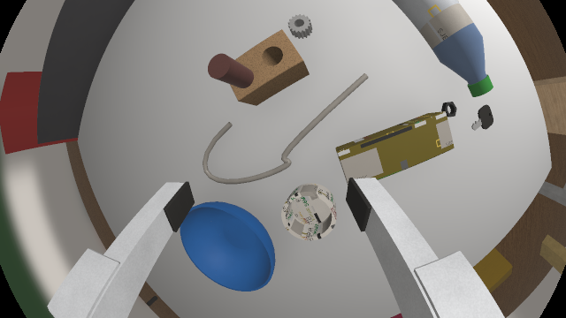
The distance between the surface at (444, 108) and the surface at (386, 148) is 10 centimetres.
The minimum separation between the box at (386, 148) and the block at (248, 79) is 8 centimetres.
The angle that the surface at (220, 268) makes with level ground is 66 degrees.
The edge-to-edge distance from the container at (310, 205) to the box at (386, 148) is 2 centimetres.
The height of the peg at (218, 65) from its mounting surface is 4 centimetres.
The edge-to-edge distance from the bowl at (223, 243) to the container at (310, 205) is 2 centimetres.
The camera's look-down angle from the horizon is 73 degrees.
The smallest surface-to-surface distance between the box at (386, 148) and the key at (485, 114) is 6 centimetres.
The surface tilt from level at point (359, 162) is 0 degrees.
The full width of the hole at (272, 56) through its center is 2 centimetres.
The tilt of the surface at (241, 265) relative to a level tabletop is 48 degrees.
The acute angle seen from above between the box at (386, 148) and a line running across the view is 22 degrees.
